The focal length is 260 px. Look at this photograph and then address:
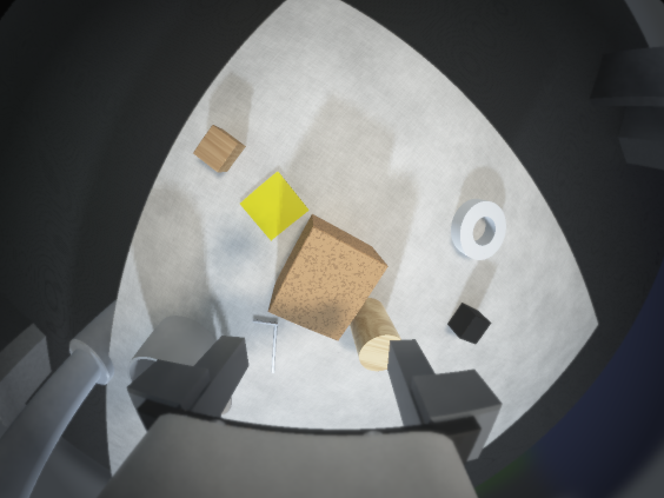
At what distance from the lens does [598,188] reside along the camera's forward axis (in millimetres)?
1078

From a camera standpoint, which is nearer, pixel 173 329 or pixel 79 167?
pixel 173 329

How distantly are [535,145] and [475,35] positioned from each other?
0.625 meters

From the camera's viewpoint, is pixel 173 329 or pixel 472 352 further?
pixel 472 352

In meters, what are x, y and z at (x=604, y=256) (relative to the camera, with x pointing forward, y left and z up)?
(1.256, -2.203, -0.014)

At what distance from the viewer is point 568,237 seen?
3.781 feet

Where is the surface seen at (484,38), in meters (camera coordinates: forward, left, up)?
(0.795, -0.714, 1.025)

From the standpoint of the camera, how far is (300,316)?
20.4 cm

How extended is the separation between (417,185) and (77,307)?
6.007ft

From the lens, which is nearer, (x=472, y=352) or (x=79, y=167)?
(x=472, y=352)

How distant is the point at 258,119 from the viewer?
0.208 m

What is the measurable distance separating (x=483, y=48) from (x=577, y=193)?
3.422 feet

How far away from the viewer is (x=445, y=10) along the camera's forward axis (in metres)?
0.748

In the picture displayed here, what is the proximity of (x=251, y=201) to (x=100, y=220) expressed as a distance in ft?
4.035

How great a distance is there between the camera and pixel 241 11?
703 millimetres

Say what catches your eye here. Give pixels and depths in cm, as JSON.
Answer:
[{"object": "hex key", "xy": [274, 339], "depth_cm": 27.1}, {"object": "block", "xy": [219, 150], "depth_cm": 18.6}, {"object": "cylinder", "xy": [373, 334], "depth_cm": 20.8}, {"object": "box", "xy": [326, 279], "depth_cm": 19.7}, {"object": "tile", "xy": [274, 206], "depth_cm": 23.0}]

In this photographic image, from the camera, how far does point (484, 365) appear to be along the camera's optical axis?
328mm

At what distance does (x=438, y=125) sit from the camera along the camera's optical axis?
0.222 meters
